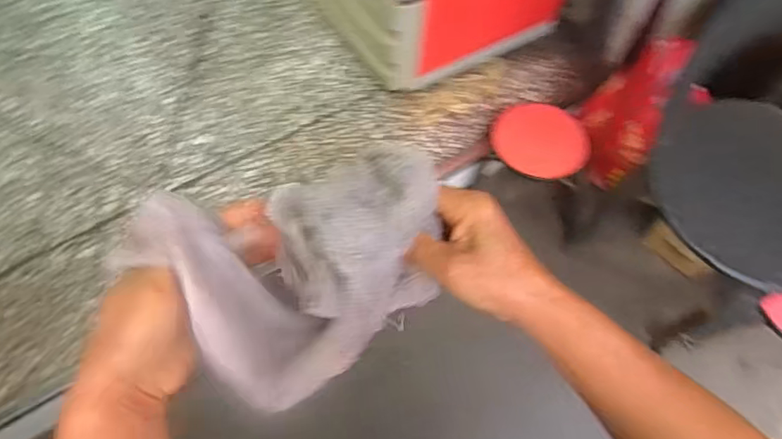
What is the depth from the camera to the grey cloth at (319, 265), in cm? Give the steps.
Edge pixels: (127, 234), (441, 232)
True size across the line of sight ≈ 18.3 cm
Apparent size = √((441 − 127)² + (234 − 232)²) = 314 px
Focal length ≈ 540 px
Depth = focal length × true size / apparent size = 540 × 18.3 / 314 = 31.5 cm
